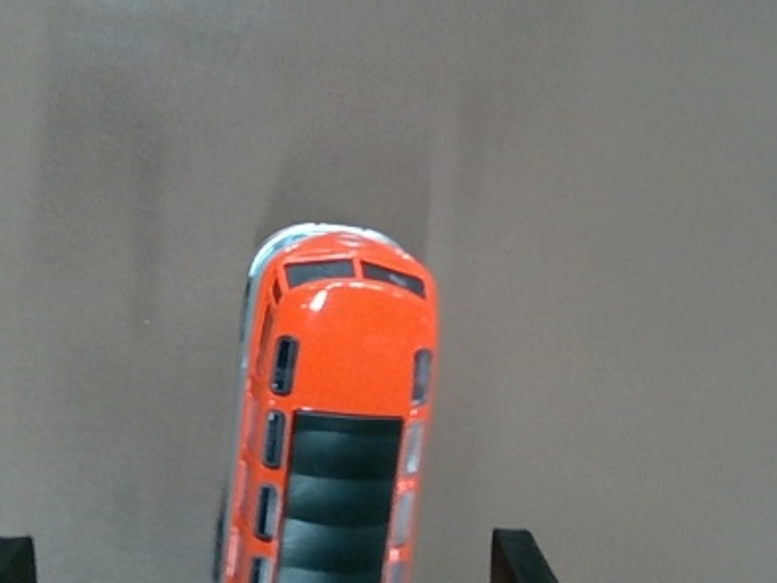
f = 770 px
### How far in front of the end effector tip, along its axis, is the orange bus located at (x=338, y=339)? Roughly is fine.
~0.02m

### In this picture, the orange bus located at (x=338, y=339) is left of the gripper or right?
right

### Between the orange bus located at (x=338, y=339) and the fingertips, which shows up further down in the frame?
the fingertips

